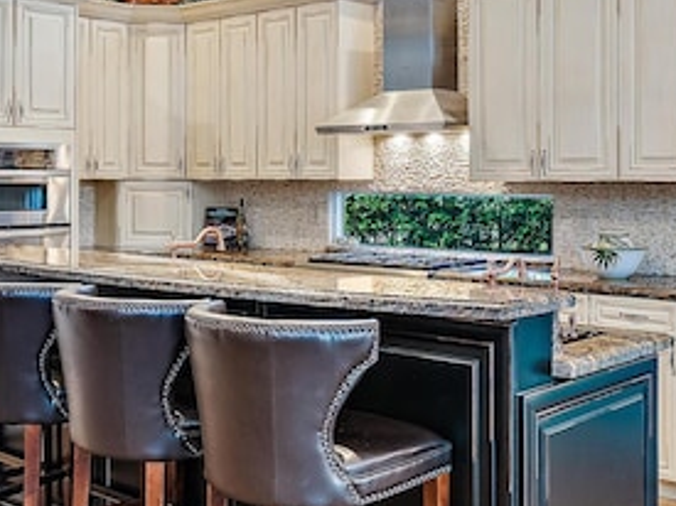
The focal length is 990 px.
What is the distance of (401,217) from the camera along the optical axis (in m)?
6.11

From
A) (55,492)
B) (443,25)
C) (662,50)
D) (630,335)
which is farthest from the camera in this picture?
(443,25)

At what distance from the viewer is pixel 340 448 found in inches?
92.3

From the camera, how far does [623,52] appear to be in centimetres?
458

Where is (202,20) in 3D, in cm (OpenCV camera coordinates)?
(-91, -156, 657)

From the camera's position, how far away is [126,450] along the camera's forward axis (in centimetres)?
259

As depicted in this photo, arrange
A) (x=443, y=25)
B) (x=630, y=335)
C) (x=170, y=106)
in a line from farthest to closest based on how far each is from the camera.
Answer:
(x=170, y=106), (x=443, y=25), (x=630, y=335)

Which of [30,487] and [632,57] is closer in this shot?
[30,487]

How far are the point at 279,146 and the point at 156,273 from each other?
3185 millimetres

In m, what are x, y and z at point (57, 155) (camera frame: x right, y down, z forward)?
(-1.73, -0.60, 6.05)

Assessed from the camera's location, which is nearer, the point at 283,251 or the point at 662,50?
the point at 662,50

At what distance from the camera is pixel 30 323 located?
294 cm

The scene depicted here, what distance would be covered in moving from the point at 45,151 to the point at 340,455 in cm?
425

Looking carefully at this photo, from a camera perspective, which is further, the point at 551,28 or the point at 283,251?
the point at 283,251

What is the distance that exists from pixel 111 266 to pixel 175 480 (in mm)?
723

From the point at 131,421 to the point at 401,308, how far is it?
2.47 feet

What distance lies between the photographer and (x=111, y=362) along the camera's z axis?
8.37 feet

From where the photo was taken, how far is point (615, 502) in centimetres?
285

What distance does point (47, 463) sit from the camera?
3.67 meters

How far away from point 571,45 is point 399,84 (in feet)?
3.87

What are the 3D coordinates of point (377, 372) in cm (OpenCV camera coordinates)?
(11, 32, 275)

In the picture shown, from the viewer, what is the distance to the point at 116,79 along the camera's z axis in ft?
21.4

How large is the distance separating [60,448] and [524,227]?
289 centimetres
